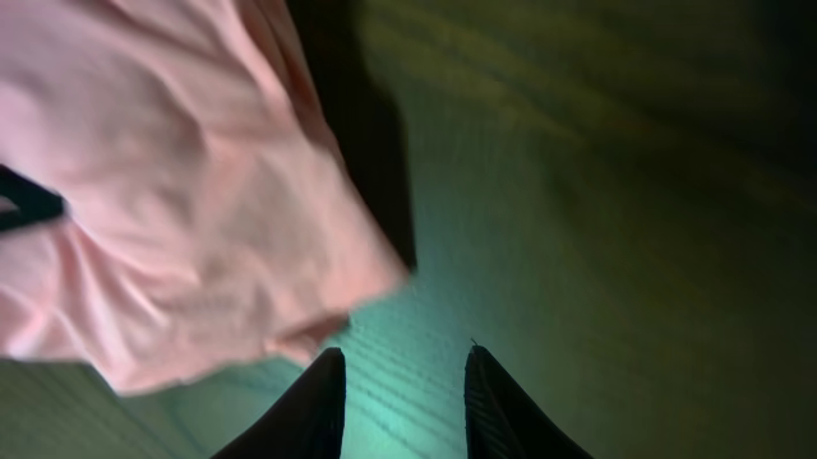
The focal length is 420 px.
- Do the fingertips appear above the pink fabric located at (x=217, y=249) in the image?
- no
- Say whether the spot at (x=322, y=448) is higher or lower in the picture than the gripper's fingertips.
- lower
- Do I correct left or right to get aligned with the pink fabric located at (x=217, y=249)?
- left
